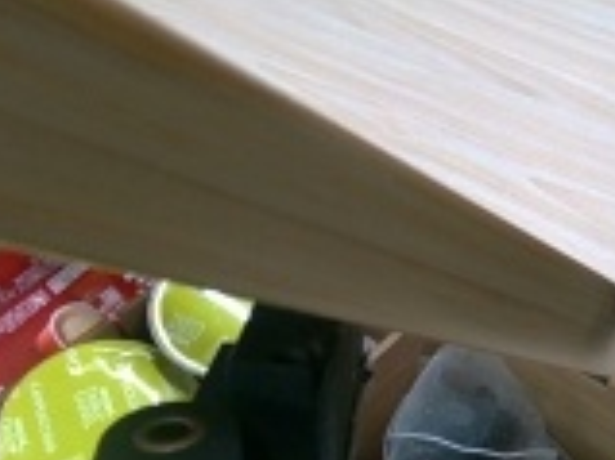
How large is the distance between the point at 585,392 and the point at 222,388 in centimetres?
16.2

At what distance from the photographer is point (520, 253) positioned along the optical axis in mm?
82

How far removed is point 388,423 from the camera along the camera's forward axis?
8.93 inches

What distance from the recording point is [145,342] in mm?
249

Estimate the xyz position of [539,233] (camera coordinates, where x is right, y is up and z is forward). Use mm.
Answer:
(99, -2, 348)

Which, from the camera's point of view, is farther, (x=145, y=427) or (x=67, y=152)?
(x=145, y=427)

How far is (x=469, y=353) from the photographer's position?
0.689 ft

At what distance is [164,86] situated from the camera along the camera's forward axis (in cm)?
5.1

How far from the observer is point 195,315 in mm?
242

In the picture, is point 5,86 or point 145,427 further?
point 145,427

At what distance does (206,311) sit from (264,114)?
191mm

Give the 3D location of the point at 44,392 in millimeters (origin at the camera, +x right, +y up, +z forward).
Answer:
(-68, -43, 233)

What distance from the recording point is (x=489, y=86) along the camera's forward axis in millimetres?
430

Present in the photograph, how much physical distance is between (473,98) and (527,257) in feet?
1.165

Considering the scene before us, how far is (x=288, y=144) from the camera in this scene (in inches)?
2.28

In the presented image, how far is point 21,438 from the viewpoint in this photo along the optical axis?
0.224 meters

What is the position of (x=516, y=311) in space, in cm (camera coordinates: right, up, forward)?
(2.2, -0.9, 8.6)

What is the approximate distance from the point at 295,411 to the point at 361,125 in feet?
1.171

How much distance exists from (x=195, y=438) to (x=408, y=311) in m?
0.021
